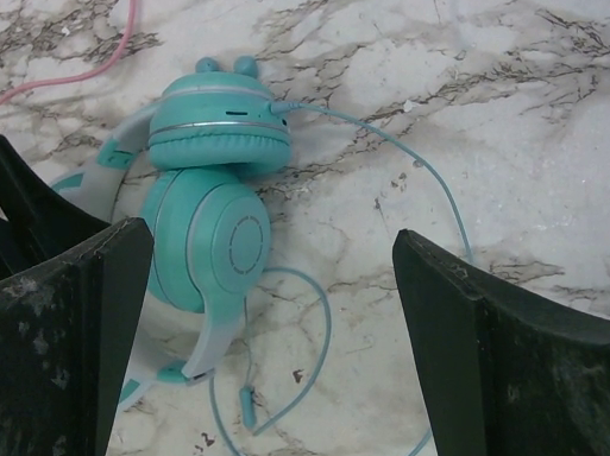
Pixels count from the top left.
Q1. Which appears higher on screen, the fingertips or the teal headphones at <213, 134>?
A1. In the picture, the teal headphones at <213, 134> appears higher than the fingertips.

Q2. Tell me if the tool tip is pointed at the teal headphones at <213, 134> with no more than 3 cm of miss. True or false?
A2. false

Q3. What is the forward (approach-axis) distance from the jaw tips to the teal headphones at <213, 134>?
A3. 10.3 cm more.

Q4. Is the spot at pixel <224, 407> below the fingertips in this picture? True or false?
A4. True.

